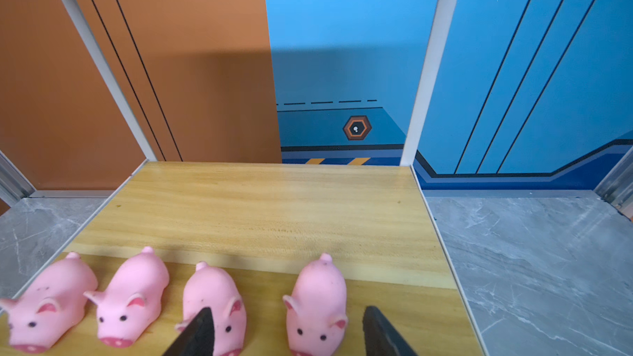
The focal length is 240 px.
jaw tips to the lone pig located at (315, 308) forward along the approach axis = 0.017 m.
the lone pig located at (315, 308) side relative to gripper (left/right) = Right.
